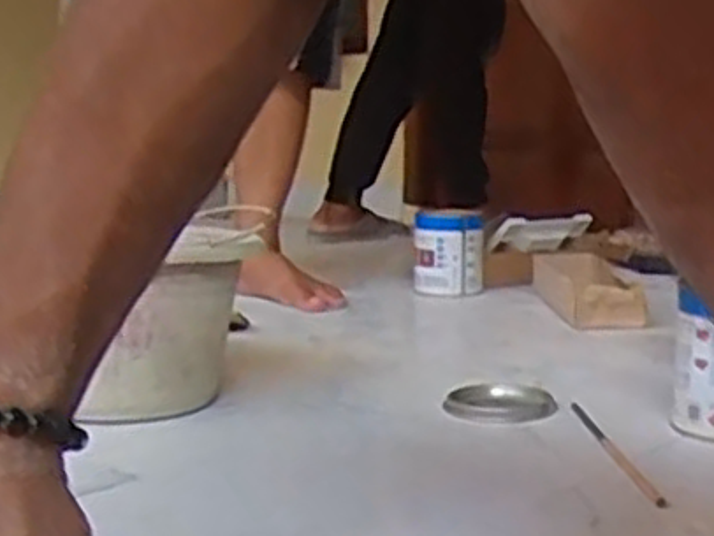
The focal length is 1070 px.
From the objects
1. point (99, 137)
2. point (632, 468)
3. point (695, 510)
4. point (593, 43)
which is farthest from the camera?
point (632, 468)

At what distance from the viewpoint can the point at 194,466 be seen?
83.5cm

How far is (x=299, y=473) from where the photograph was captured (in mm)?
817

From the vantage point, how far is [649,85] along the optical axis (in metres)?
0.226

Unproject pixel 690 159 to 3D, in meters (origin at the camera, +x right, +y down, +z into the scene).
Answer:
(0.076, -0.025, 0.240)

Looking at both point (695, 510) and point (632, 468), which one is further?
point (632, 468)

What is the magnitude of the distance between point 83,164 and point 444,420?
2.077ft

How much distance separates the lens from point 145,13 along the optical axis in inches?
14.29

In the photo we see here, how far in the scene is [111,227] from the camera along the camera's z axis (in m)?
0.369

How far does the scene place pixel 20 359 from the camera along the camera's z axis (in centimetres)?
35.5

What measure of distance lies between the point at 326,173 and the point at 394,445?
1.612 meters

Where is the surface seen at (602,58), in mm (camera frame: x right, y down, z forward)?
(52, -44, 226)

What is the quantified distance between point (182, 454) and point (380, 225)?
1.664 m

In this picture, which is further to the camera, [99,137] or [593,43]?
[99,137]

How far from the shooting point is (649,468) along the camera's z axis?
0.796 m

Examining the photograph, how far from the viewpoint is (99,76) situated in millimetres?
359

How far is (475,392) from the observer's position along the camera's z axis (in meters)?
1.004

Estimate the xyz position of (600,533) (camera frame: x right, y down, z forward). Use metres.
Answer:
(0.156, 0.170, 0.666)

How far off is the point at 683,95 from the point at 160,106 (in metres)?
0.194

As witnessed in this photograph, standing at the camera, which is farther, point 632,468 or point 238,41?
point 632,468

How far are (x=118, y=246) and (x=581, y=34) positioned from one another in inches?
7.91

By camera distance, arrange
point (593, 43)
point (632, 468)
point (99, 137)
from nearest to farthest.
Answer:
point (593, 43) < point (99, 137) < point (632, 468)

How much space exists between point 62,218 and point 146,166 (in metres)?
0.034
